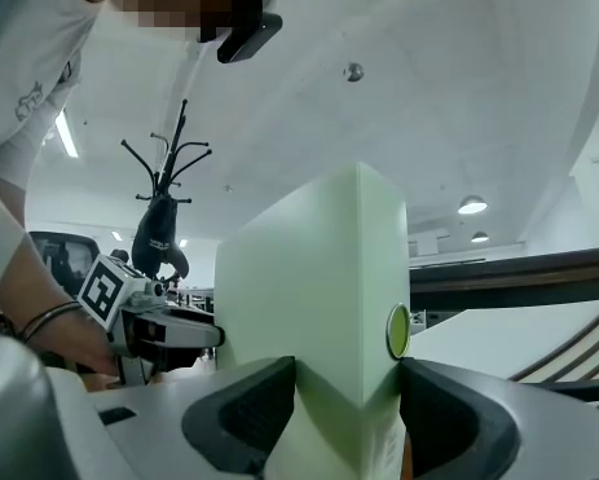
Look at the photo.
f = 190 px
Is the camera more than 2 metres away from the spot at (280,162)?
yes
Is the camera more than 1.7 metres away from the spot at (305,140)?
yes
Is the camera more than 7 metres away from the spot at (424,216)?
no
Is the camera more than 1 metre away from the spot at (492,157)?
yes
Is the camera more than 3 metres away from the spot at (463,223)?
yes
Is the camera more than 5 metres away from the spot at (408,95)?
no
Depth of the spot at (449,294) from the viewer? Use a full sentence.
The camera sees the spot at (449,294) at a depth of 0.26 metres.
